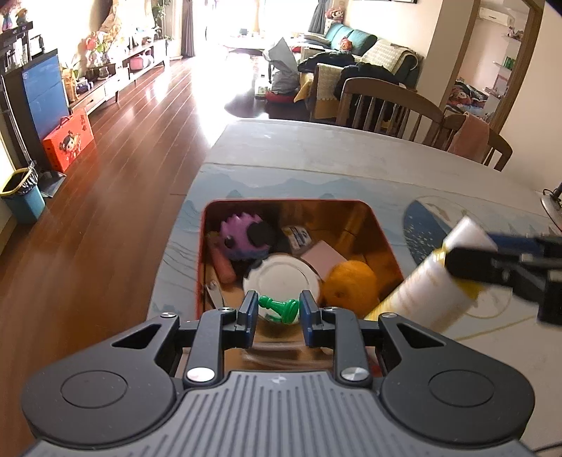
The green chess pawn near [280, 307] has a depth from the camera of 14.6cm.
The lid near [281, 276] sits 24.6cm from the camera.
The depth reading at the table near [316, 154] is 45.0cm.
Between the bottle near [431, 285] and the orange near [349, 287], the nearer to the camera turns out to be the bottle.
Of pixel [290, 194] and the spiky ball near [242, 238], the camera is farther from pixel [290, 194].
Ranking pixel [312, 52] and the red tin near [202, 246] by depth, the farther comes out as pixel [312, 52].
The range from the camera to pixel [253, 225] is 24.8cm.
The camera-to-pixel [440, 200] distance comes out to 41.8cm.
